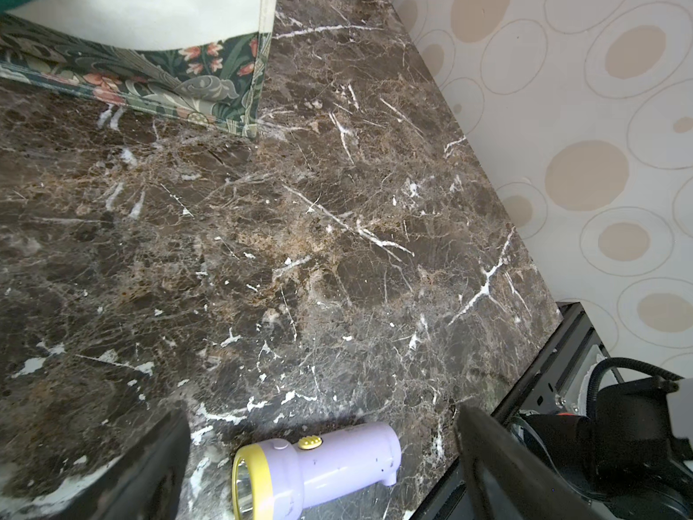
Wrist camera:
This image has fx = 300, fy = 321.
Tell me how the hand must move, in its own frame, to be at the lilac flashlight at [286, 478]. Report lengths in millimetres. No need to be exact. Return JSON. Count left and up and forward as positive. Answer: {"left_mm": 21, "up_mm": -99, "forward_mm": 39}
